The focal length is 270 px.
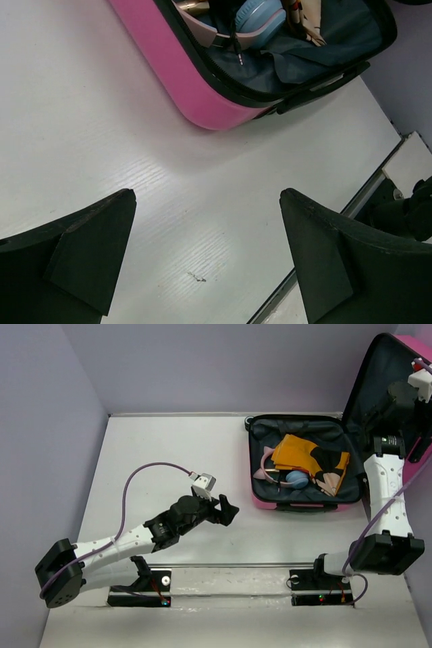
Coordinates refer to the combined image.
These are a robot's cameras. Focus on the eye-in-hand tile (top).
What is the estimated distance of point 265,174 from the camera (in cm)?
37.3

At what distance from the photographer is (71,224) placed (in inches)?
3.70

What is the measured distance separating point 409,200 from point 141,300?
1.199ft

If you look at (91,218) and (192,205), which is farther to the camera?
(192,205)

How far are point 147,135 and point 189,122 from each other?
0.198 feet

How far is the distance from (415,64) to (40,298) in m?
0.691

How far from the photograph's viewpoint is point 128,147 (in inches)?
11.81

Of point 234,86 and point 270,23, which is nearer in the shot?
point 234,86

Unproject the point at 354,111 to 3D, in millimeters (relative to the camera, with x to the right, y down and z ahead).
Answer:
(281, -103, 534)

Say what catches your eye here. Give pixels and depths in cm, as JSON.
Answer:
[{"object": "pink shell", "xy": [182, 74], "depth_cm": 27.4}]

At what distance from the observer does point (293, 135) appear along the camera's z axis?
428 millimetres

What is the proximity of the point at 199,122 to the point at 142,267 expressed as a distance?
0.556ft

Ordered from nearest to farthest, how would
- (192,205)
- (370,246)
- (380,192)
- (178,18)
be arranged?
1. (370,246)
2. (178,18)
3. (192,205)
4. (380,192)

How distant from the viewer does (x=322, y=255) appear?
0.095 metres

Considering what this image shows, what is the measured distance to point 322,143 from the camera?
45.2cm

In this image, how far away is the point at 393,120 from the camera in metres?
0.608

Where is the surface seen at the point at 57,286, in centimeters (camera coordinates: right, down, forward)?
(-4.8, 3.8, 8.0)

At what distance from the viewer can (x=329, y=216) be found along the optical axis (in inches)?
3.97
